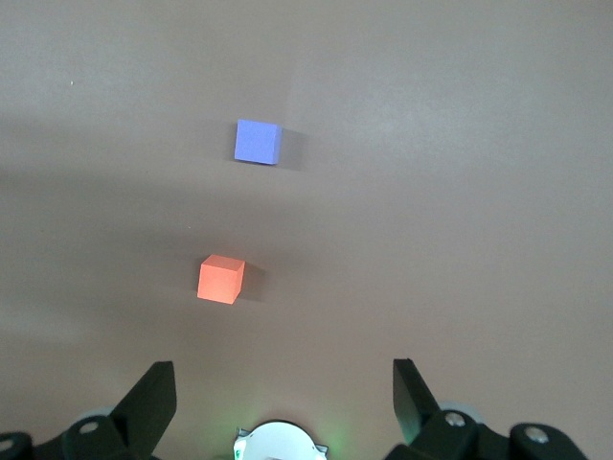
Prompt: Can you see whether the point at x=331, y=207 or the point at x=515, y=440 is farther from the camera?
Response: The point at x=331, y=207

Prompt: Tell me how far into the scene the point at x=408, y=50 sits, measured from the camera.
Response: Approx. 22.7 inches

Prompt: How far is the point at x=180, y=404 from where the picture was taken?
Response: Approx. 29.3 inches

